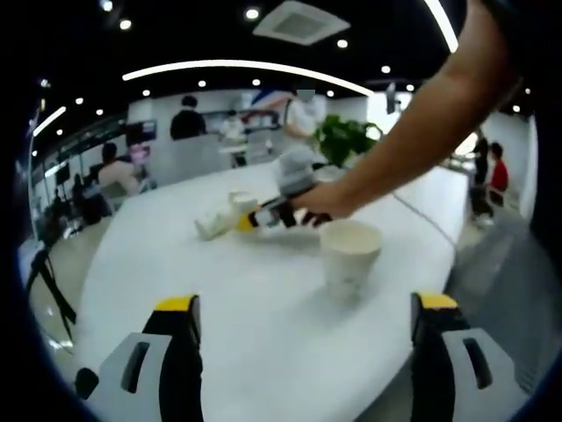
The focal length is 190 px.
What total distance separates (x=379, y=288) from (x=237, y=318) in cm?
20.9

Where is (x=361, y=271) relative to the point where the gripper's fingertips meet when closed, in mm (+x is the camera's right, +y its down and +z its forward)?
(70, 10, 68)

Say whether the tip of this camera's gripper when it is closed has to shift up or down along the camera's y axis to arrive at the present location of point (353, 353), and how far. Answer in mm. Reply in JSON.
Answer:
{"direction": "down", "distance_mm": 103}

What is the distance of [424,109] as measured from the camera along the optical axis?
168mm

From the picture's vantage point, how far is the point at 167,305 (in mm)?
78

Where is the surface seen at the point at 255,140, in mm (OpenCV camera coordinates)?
(-726, -1218, 2765)

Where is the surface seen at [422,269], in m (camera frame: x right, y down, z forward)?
(0.222, 0.096, 0.277)

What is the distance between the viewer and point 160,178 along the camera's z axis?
2.848ft

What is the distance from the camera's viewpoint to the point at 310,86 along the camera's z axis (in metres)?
1.48

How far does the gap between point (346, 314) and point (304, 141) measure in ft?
5.28

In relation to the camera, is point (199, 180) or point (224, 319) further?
point (199, 180)

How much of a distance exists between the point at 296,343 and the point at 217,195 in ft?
2.05

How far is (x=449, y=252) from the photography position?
1.010ft

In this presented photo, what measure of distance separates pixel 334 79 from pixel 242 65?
2.46 meters

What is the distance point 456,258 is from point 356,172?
291 mm

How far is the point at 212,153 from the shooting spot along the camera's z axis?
41.59 inches

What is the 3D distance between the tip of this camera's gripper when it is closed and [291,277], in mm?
167

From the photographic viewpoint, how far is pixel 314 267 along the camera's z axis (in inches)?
11.99

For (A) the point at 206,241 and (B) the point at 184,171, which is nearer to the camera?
(A) the point at 206,241

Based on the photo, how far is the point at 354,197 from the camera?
28.3 centimetres

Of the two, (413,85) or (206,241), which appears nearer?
(206,241)

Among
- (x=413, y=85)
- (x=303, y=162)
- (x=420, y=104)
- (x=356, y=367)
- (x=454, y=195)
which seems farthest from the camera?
(x=413, y=85)

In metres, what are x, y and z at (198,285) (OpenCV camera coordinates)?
(-0.167, 0.112, 0.257)

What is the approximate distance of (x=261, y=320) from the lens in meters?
0.21

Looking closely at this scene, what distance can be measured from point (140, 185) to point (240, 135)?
10.448 ft

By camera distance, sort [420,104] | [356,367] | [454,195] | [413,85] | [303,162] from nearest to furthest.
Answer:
[356,367] → [420,104] → [303,162] → [454,195] → [413,85]

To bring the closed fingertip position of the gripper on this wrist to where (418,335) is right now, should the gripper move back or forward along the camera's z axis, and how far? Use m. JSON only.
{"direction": "back", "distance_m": 0.060}
